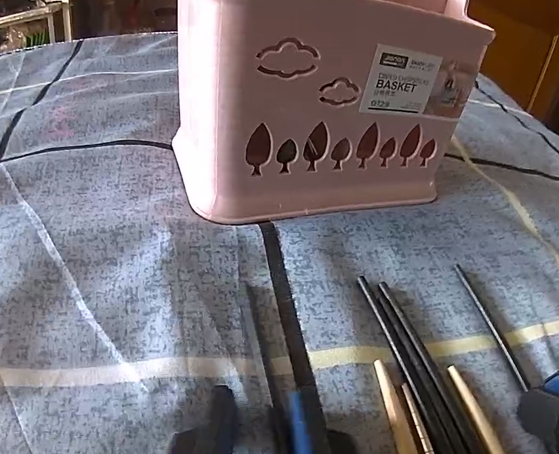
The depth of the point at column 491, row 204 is 23.7 cm.
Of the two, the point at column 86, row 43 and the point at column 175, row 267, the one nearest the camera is the point at column 175, row 267.
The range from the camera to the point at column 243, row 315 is 14.7 cm.
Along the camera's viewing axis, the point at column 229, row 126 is 16.6 cm out.
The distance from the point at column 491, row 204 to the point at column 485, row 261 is 6.2 cm.
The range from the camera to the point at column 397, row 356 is 14.1 cm.
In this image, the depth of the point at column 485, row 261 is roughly 19.3 cm.
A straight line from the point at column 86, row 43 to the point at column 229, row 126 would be 38.1 cm long.
